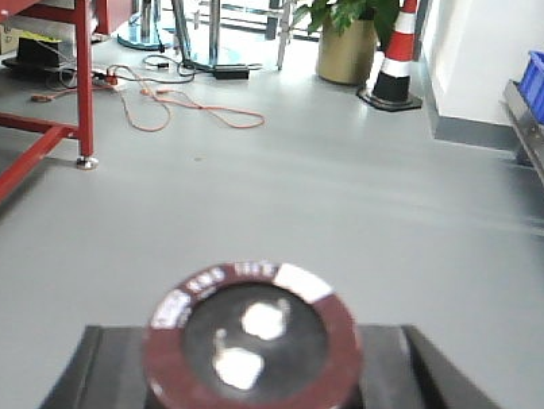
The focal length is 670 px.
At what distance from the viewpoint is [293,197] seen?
2.39 m

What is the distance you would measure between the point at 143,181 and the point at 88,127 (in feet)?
0.91

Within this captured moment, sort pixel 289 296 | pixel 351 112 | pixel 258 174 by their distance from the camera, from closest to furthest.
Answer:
pixel 289 296, pixel 258 174, pixel 351 112

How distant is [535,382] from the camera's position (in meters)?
1.75

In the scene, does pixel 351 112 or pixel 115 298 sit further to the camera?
pixel 351 112

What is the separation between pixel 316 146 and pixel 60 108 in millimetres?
1111

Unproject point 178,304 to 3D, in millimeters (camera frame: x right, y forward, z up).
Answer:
(-14, 101, -15)

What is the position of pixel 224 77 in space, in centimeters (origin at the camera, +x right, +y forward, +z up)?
(-24.1, 337.8, 64.7)

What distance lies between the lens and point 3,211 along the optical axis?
2.08m

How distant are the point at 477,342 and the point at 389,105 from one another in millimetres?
1690

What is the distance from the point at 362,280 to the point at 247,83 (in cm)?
159.6

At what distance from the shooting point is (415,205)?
245.8 centimetres

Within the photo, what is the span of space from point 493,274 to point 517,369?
0.42 metres

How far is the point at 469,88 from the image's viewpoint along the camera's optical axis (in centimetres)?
298.7

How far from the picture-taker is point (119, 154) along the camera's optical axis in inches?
98.26

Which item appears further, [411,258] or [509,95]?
[509,95]

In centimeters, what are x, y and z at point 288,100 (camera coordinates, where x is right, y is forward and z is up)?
(7.6, 317.1, 49.6)

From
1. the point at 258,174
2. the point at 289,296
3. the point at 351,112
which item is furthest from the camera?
the point at 351,112

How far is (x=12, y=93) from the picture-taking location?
115.41 inches

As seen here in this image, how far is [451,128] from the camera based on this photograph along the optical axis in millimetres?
3004

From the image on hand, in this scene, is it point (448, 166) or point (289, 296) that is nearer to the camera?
point (289, 296)

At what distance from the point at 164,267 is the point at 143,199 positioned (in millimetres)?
389

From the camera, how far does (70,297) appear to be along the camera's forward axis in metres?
1.77
